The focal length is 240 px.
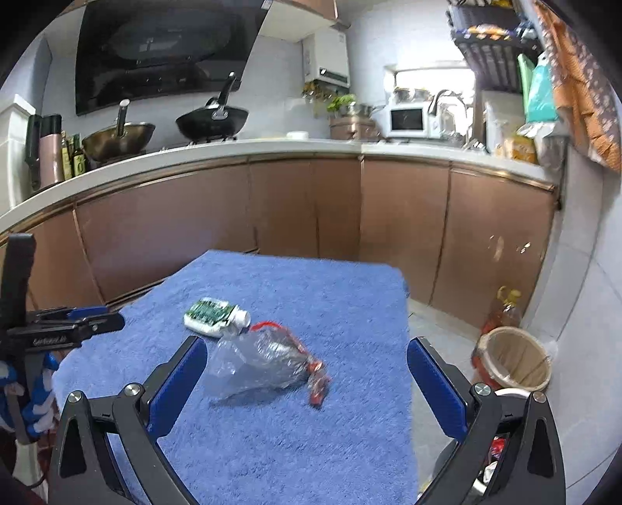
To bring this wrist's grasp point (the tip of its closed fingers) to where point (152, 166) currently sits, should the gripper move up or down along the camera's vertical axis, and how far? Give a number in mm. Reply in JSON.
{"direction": "up", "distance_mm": 321}

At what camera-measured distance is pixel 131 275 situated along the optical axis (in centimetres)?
57.9

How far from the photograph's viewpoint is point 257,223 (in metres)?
0.829

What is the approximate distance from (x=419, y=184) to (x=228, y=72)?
3.684ft

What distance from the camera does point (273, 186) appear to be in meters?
0.818

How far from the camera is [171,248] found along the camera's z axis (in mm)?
647

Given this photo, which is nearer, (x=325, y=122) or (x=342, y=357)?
(x=342, y=357)

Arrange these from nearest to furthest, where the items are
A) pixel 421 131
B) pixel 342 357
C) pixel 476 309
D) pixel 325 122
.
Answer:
pixel 342 357 → pixel 476 309 → pixel 421 131 → pixel 325 122

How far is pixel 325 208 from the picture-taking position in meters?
1.017

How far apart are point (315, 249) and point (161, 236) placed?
650 mm

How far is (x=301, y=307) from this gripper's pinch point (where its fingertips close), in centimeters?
32.6

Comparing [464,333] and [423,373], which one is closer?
[423,373]

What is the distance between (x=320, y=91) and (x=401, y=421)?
180.0 cm

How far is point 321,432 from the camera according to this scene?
224mm

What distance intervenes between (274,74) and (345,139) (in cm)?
64.8

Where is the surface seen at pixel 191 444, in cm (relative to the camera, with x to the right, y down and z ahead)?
(-13.3, 20.3, 19.8)

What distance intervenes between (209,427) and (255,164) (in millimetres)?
754

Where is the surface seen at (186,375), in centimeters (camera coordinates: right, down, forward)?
(-4.9, 4.3, 8.3)

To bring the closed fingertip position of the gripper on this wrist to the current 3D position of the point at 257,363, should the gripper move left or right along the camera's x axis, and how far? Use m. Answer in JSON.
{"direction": "left", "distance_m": 0.060}

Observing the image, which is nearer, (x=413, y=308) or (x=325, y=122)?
(x=413, y=308)

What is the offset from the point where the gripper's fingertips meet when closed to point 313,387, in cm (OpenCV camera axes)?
(0.7, 10.4, 13.5)

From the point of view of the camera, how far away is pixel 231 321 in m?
0.370

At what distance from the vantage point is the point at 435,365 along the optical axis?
0.082m

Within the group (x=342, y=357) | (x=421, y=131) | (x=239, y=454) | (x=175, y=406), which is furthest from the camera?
(x=421, y=131)

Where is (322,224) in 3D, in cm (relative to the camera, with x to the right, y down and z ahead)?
(7.2, -20.2, 104.2)

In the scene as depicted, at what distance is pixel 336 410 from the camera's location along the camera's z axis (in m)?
0.251

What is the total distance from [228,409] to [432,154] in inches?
40.74
